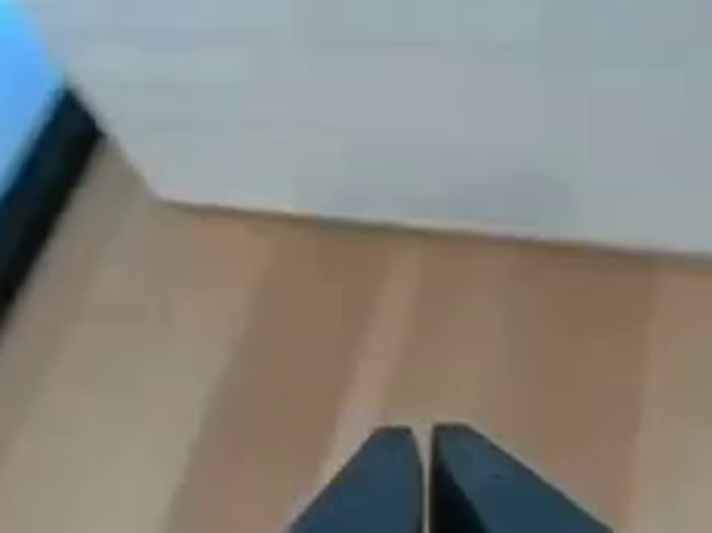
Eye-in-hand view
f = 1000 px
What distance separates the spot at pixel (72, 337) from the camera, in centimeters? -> About 38.0cm from the camera.
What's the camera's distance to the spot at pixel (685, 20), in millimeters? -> Approximately 261mm.
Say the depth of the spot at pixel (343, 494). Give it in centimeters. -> Somewhere near 8.7cm.
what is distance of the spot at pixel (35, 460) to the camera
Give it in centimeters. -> Roughly 34.8cm from the viewpoint.
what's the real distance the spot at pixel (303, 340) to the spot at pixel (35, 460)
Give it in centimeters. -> Looks like 10.5cm.
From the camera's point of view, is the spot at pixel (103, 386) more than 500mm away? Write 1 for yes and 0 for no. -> 0
